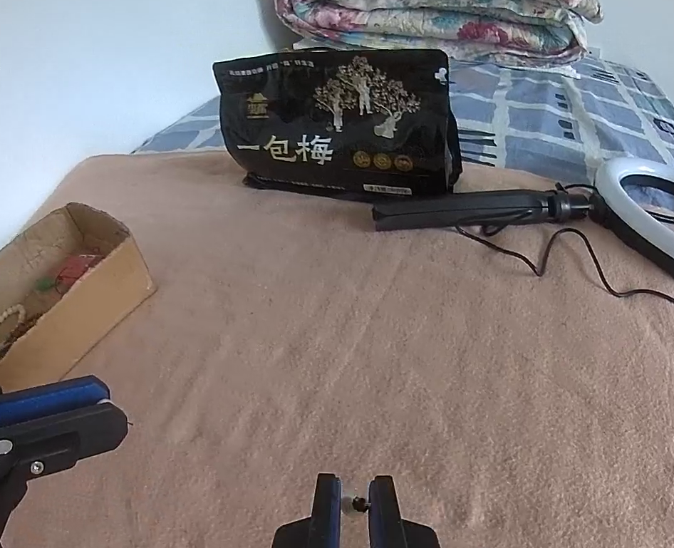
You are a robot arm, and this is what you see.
I need to know which of the point at 173,216 and the point at 622,117 is farther from the camera. Answer in a sentence. -> The point at 622,117 is more distant.
Say whether the point at 611,291 sits closer to the lens than the point at 563,67 does. True or false? -> True.
Distance from the point at 563,67 to the point at 611,291? A rough figure will do. Tell me briefly. -> Around 830 millimeters, point to point.
If you stretched a string from the point at 622,117 straight to the point at 120,276, how long would it be? A rough figure will do. Tell me briefly. -> roughly 861 millimeters
Judging from the image, how far is the point at 550,268 from the point at 475,212? A rough figure will do. Answer in a sentence. -> I'd say 83 millimeters.
Compute the depth of the point at 120,276 in camera coordinates. A rough figure will do. Answer in a sentence. -> It's about 333 millimeters away.
I'd like the distance from the camera to the point at 475,212. A rough figure will do. Tell me briefly. -> 377 millimeters, roughly.
